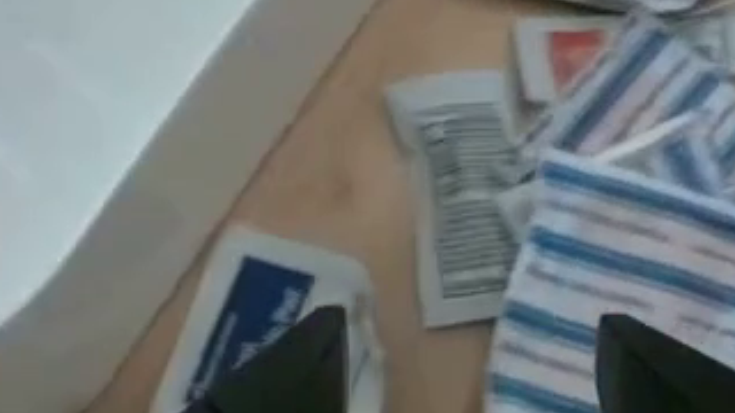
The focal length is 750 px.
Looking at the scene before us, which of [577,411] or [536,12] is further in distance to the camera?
[536,12]

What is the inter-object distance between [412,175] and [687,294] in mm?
69

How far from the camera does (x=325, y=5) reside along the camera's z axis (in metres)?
0.17

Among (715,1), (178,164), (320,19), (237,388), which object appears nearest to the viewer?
(237,388)

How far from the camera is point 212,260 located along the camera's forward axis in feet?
0.58

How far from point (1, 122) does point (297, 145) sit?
0.244ft

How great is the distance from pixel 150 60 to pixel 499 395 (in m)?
0.12

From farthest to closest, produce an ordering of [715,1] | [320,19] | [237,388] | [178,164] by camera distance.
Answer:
[715,1] > [320,19] > [178,164] > [237,388]

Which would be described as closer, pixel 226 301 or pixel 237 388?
pixel 237 388

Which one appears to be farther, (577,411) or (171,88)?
(171,88)

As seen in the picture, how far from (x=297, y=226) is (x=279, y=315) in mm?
22

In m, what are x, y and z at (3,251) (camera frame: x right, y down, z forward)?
(-0.086, 0.011, 0.180)

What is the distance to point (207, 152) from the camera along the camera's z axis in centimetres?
15.1

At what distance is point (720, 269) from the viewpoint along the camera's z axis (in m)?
0.16

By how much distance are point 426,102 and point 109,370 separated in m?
0.10

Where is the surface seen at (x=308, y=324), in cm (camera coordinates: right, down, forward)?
(-0.8, 1.6, 10.1)

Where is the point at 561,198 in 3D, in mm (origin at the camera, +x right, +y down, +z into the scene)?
(44, -2, 167)

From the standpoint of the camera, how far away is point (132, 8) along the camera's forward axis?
0.20 metres

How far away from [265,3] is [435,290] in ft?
0.24

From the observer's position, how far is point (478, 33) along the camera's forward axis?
19.4cm

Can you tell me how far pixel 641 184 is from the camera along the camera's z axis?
16.6 centimetres

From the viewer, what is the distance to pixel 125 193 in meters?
0.13

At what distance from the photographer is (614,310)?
0.520 ft
